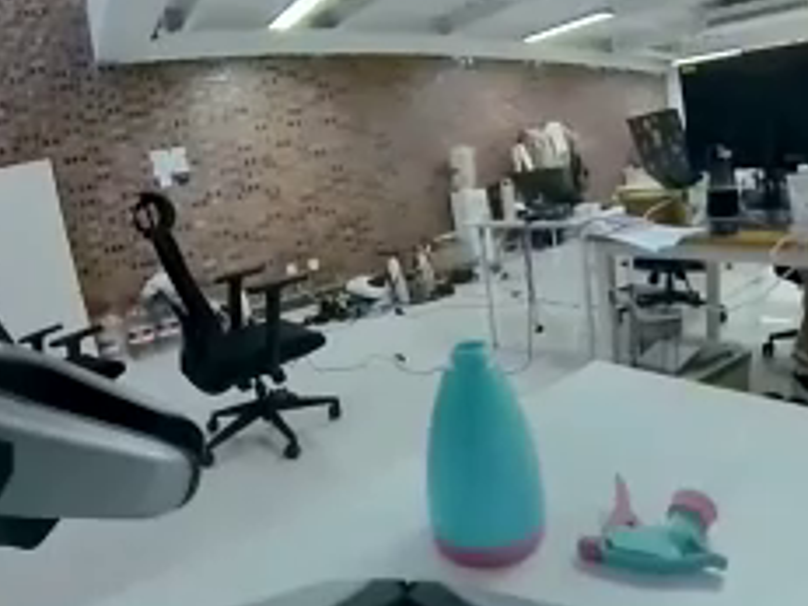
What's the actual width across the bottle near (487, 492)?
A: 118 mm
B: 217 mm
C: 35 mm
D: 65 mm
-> D
